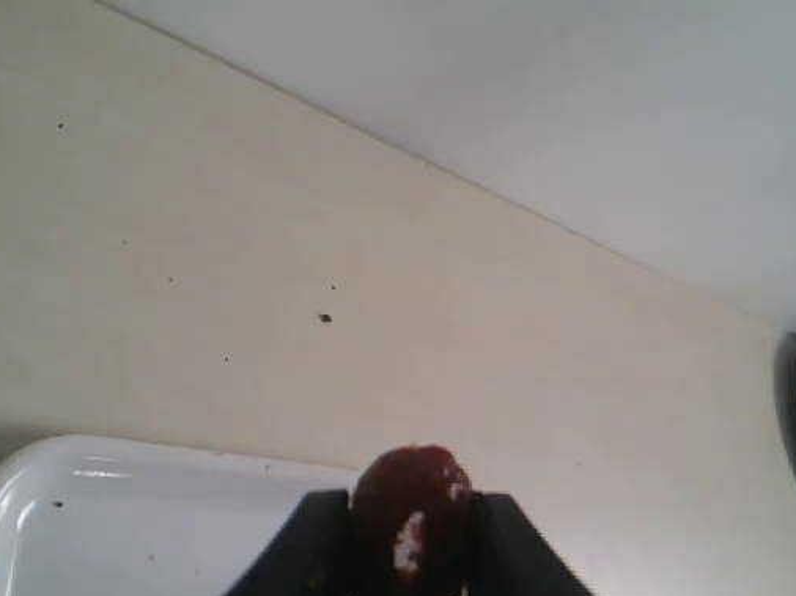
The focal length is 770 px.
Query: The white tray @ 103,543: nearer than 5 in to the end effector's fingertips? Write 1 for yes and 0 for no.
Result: 0
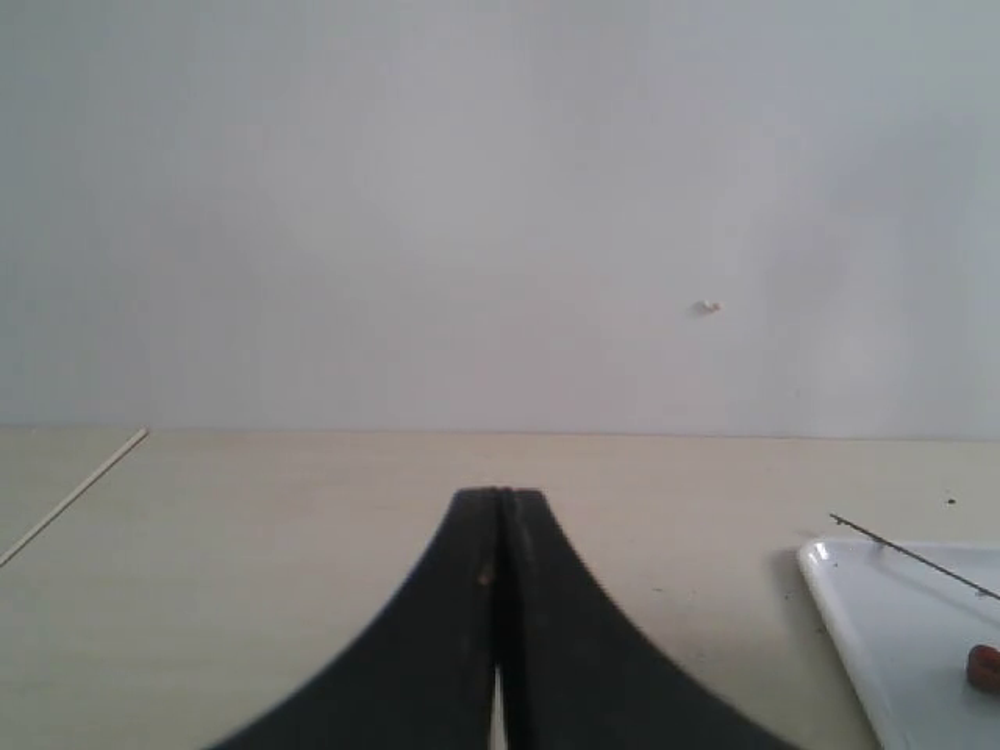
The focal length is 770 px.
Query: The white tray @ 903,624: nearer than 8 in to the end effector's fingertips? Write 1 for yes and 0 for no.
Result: 0
